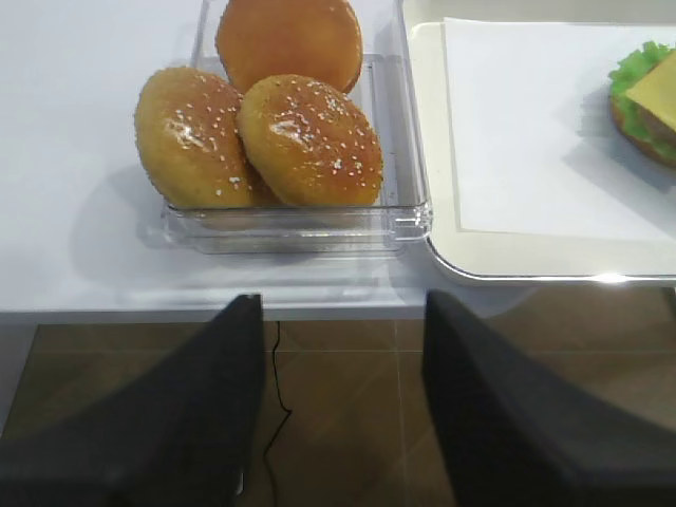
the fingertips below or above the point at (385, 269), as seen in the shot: Below.
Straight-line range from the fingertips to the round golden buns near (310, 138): 0.161 m.
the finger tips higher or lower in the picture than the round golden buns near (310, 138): Lower.
